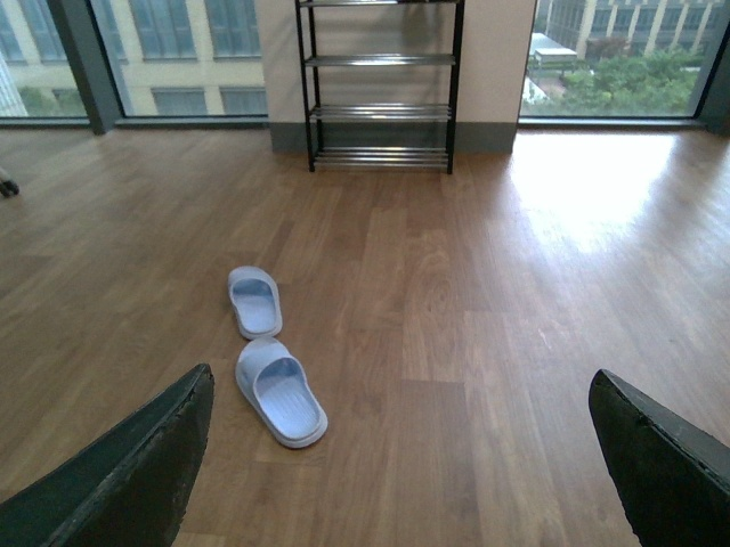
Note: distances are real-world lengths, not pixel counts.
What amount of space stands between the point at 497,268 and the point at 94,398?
862 millimetres

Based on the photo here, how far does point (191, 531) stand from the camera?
1.864ft

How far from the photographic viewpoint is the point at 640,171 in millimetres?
1586

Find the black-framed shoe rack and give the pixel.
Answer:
(382, 83)

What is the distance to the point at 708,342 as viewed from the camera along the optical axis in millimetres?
853

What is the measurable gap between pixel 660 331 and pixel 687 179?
934 mm

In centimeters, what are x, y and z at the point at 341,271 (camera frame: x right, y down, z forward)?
(-5.6, -1.7, 106.9)

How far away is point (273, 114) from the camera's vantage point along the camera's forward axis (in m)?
1.758

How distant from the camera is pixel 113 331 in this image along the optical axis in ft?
2.937

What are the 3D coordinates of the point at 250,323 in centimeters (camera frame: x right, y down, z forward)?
(-22.1, 8.5, 87.3)

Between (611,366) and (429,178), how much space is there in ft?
3.077

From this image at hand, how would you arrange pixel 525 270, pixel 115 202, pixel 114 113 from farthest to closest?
pixel 114 113 > pixel 115 202 > pixel 525 270

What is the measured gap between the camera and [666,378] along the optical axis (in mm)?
770

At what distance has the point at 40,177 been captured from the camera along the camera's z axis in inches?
63.02

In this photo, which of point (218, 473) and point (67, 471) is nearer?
point (67, 471)

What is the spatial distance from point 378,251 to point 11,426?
792 mm

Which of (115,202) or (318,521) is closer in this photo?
(318,521)

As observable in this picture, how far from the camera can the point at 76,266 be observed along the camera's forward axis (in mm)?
1104
